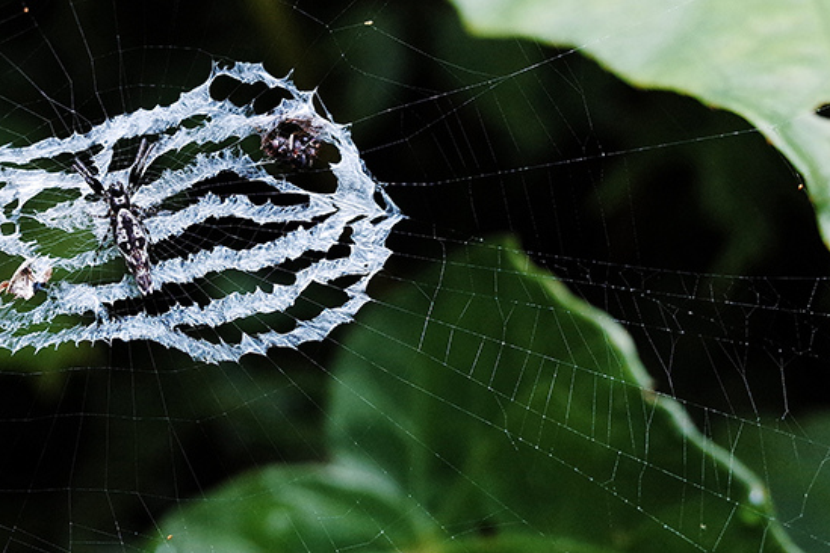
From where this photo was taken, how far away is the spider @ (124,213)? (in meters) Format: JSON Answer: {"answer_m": 0.110}
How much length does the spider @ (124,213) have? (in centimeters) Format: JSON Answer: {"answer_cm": 1.2}
